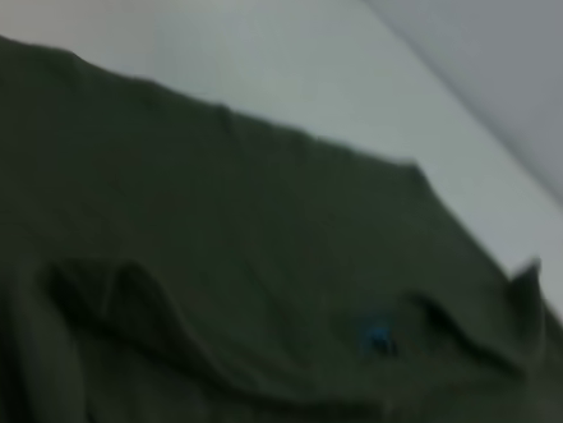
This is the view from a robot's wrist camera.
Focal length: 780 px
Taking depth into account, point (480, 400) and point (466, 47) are 704mm apart.
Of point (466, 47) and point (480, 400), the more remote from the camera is point (466, 47).
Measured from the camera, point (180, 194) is 439mm away.
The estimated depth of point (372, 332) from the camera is 446mm.
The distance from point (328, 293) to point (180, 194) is 103mm.
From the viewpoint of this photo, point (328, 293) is 453mm away.
